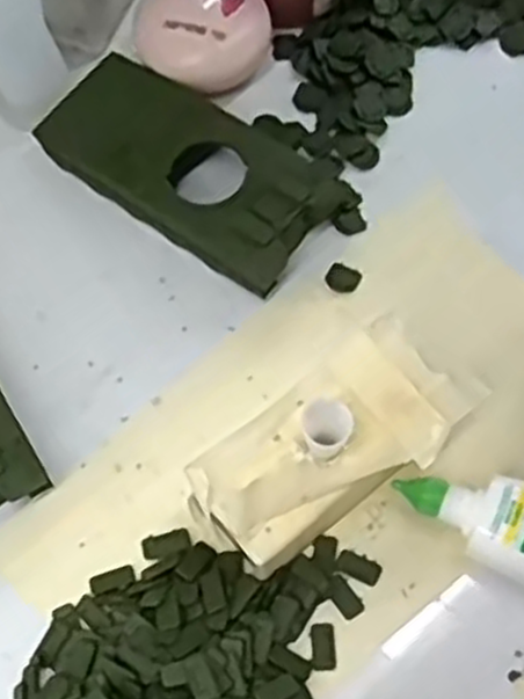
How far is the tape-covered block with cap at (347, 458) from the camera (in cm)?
27.8
